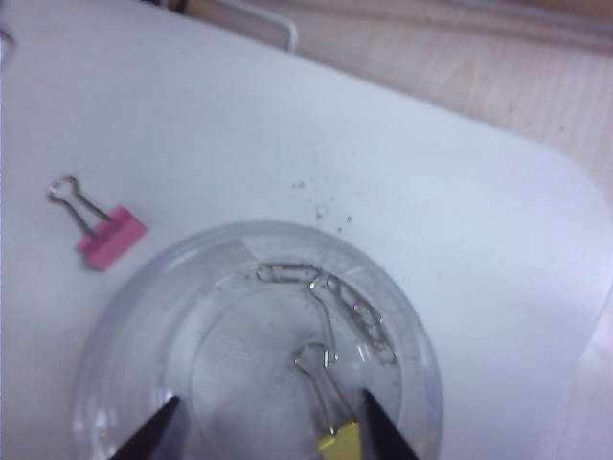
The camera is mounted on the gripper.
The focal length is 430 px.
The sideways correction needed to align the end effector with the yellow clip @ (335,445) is 17 millimetres right.
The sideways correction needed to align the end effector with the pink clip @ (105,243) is 80 millimetres left.
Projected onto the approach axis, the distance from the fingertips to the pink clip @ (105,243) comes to 94 millimetres.
